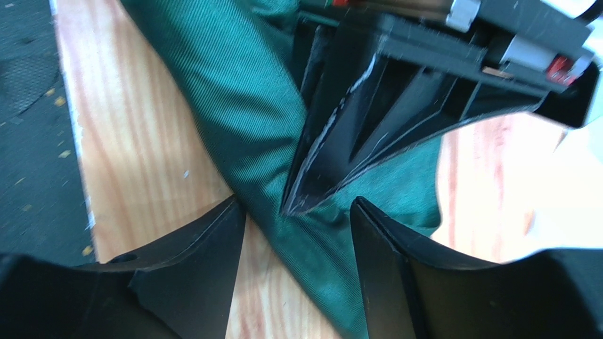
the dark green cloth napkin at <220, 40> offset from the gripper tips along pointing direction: 30 mm
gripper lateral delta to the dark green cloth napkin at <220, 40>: 29 mm left
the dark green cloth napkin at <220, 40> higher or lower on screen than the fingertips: higher
